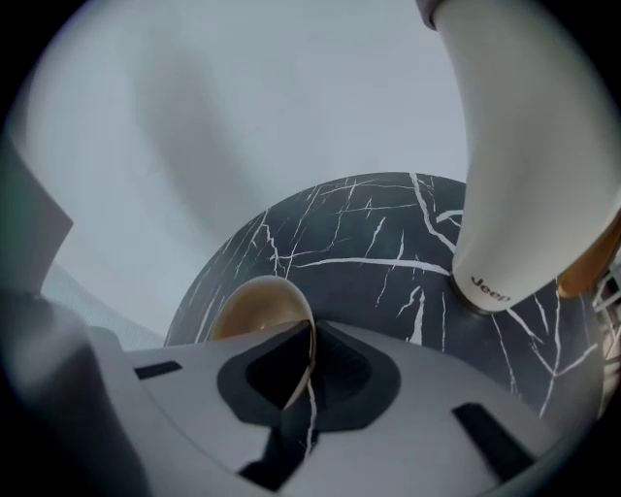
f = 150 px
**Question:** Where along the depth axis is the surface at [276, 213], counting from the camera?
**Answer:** 14.7 inches

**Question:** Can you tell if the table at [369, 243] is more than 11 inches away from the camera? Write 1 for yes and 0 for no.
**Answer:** 0

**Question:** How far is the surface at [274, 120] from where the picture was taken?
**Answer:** 10.5 inches

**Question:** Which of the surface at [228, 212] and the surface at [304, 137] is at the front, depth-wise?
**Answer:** the surface at [304, 137]

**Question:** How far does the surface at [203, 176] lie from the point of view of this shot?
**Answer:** 13.2 inches

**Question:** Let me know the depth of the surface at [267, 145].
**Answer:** 12.0 inches

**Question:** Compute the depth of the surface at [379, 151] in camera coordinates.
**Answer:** 11.8 inches

